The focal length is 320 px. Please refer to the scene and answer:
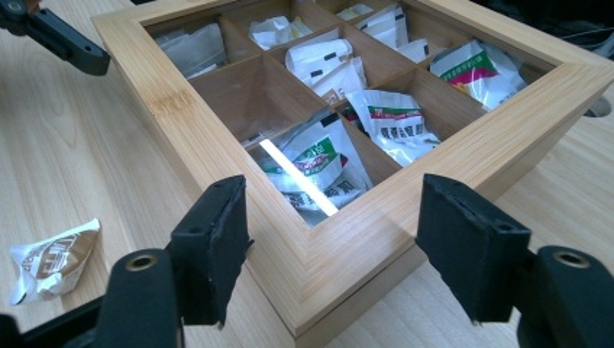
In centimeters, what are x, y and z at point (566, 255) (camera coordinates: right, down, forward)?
(5.2, 1.6, 6.2)

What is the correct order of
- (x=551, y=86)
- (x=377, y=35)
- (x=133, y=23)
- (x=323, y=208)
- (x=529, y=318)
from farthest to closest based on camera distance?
(x=377, y=35) → (x=133, y=23) → (x=551, y=86) → (x=323, y=208) → (x=529, y=318)

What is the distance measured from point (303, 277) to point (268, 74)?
148 mm

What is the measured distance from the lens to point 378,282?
141 millimetres

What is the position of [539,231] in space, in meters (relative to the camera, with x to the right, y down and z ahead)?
(0.156, 0.038, 0.209)

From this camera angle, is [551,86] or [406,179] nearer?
[406,179]

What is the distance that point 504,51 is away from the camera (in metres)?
0.212

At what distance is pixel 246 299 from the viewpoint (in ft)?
0.595

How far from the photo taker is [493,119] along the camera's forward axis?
0.491 ft

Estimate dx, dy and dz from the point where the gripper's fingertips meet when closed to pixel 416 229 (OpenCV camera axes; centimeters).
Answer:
(2.7, 1.0, -1.1)

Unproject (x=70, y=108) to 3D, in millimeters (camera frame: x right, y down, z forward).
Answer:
(-215, -61, 284)

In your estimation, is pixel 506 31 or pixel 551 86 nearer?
pixel 551 86

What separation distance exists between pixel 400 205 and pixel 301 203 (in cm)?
4.7

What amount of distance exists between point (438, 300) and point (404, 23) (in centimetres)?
20.9

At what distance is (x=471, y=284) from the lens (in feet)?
0.234

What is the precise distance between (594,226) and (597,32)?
76.57 inches

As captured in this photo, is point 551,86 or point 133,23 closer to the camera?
point 551,86

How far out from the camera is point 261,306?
17.9 centimetres

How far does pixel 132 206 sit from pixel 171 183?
3.0 cm

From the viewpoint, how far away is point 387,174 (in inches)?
5.99

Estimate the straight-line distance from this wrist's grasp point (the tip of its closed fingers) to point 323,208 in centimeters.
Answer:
3.5

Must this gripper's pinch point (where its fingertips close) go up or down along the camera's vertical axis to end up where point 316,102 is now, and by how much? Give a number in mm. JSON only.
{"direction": "up", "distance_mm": 49}

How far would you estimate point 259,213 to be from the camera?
0.370 feet

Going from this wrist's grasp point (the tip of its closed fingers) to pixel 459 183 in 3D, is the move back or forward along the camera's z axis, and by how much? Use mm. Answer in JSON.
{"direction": "back", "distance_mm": 25}

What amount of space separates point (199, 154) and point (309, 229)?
52mm

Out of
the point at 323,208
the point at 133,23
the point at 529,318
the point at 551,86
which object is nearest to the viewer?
the point at 529,318

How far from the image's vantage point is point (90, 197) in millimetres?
224
